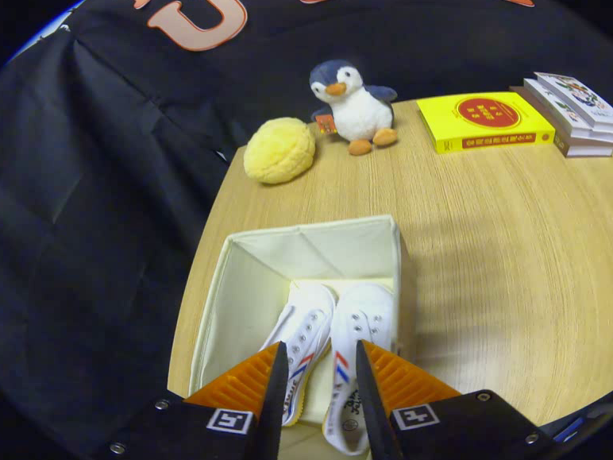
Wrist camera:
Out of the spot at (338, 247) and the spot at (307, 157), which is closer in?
The spot at (338, 247).
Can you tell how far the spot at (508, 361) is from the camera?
20.3 centimeters.
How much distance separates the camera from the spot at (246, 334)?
28.6 centimeters.
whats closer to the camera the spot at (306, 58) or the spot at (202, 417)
The spot at (202, 417).
